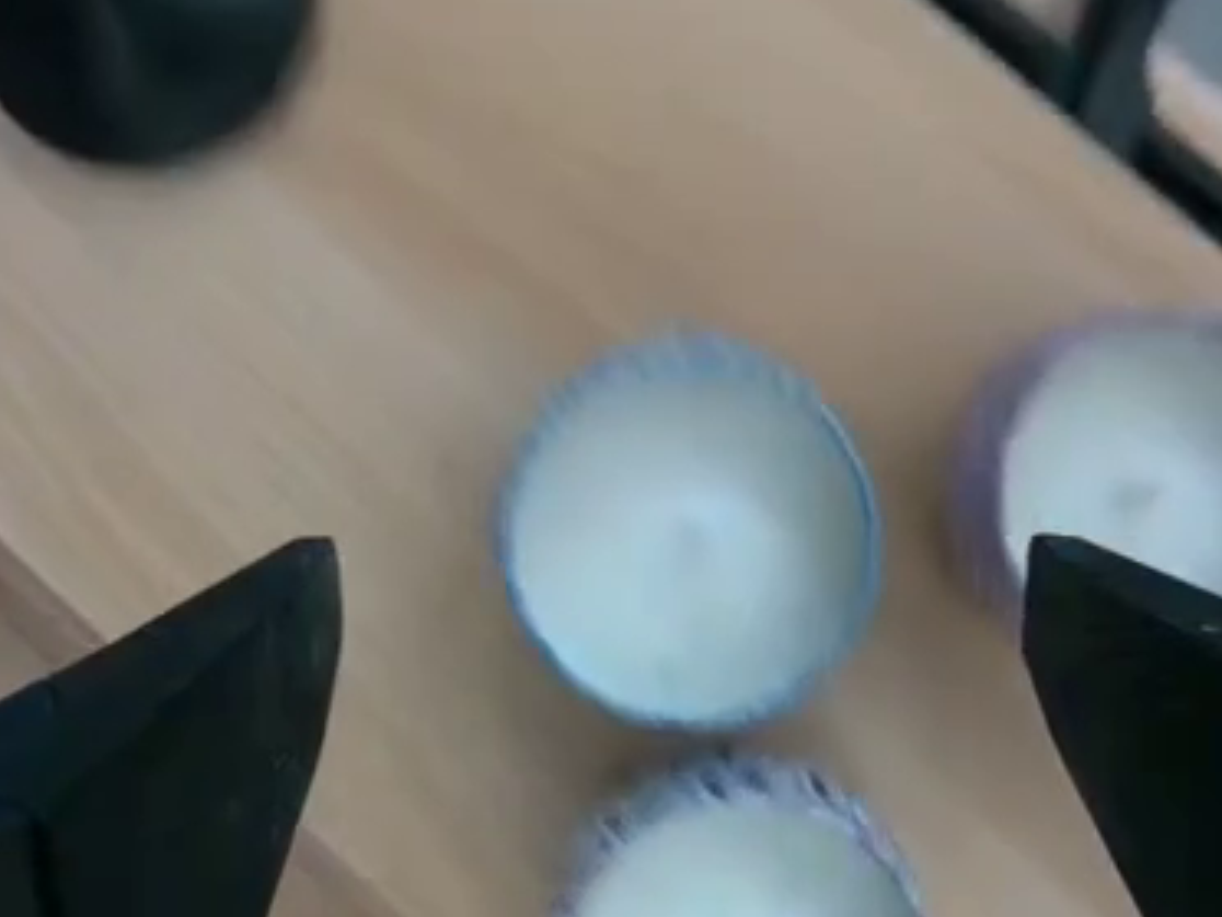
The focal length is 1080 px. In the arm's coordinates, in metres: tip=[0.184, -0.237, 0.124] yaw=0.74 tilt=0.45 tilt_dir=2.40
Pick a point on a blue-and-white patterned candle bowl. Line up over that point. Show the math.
Blue-and-white patterned candle bowl: pixel (688, 534)
Going straight down, the gripper lands at: (687, 562)
Error right in the picture ≈ 0.000 m
Error up in the picture ≈ 0.005 m
Picture right, in the arm's axes = (cos(yaw), sin(yaw)) = (cos(0.74), sin(0.74)) = (0.738, 0.674)
Picture up, in the arm's axes = (-sin(yaw), cos(yaw)) = (-0.674, 0.738)
Move = error right × picture right + error up × picture up = 0.000 × (0.738, 0.674) + 0.005 × (-0.674, 0.738) = (-0.003, 0.004) m
New position = tip + move = (0.184, -0.237) + (-0.003, 0.004) = (0.181, -0.233) m
Distance to move = √((-0.003)² + 0.004²) = 0.005 m
Already lined up (within 0.02 m)? 0.005 < 0.02, so yes
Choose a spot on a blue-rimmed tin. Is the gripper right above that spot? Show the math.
Blue-rimmed tin: pixel (711, 356)
Going straight down, the gripper lands at: (687, 562)
Error right in the picture ≈ 0.003 m
Error up in the picture ≈ 0.033 m
Picture right, in the arm's axes = (cos(yaw), sin(yaw)) = (cos(0.74), sin(0.74)) = (0.738, 0.674)
Picture up, in the arm's axes = (-sin(yaw), cos(yaw)) = (-0.674, 0.738)
Move = error right × picture right + error up × picture up = 0.003 × (0.738, 0.674) + 0.033 × (-0.674, 0.738) = (-0.020, 0.026) m
New position = tip + move = (0.184, -0.237) + (-0.020, 0.026) = (0.164, -0.211) m
Distance to move = √((-0.020)² + 0.026²) = 0.033 m
Lined up (within 0.02 m)? 0.033 ≥ 0.02, so no
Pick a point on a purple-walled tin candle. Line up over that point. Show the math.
Purple-walled tin candle: pixel (1154, 445)
Going straight down, the gripper lands at: (687, 562)
Error right in the picture ≈ 0.076 m
Error up in the picture ≈ 0.020 m
Picture right, in the arm's axes = (cos(yaw), sin(yaw)) = (cos(0.74), sin(0.74)) = (0.738, 0.674)
Picture up, in the arm's axes = (-sin(yaw), cos(yaw)) = (-0.674, 0.738)
Move = error right × picture right + error up × picture up = 0.076 × (0.738, 0.674) + 0.020 × (-0.674, 0.738) = (0.043, 0.066) m
New position = tip + move = (0.184, -0.237) + (0.043, 0.066) = (0.227, -0.171) m
Distance to move = √(0.043² + 0.066²) = 0.079 m
Already lined up (within 0.02 m)? 0.079 ≥ 0.02, so no
